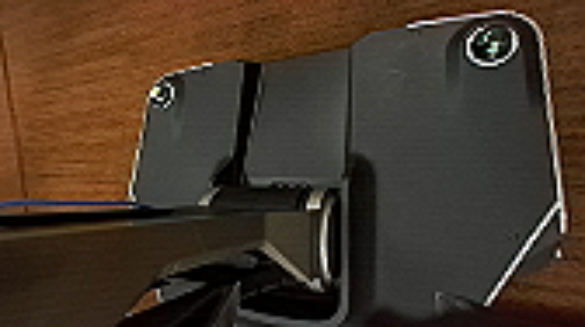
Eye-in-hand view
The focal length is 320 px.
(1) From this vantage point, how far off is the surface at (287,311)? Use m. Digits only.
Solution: 0.403
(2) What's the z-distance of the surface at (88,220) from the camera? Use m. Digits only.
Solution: 0.174
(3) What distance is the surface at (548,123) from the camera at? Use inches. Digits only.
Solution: 13.9
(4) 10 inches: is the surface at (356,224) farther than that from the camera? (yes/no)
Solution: yes
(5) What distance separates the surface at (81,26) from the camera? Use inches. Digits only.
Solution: 45.9
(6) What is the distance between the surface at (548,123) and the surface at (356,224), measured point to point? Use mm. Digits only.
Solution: 244
